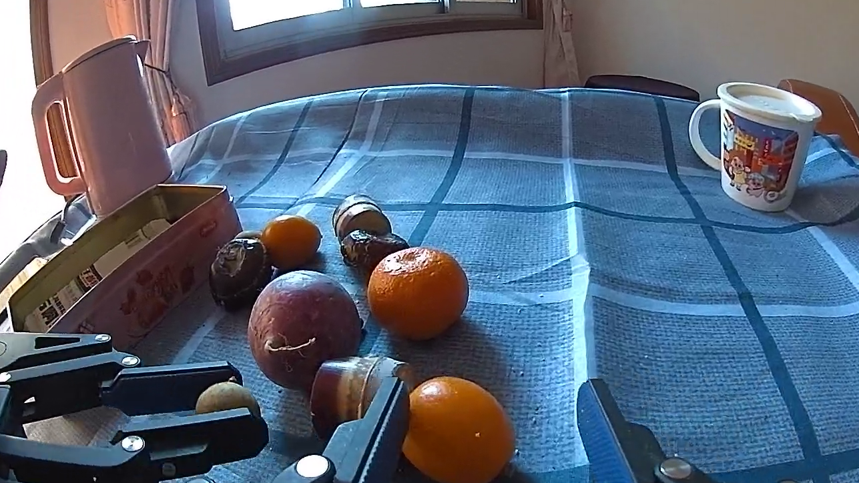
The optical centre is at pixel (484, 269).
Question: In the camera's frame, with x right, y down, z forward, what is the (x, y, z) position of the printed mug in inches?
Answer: (8.6, -4.9, 10.0)

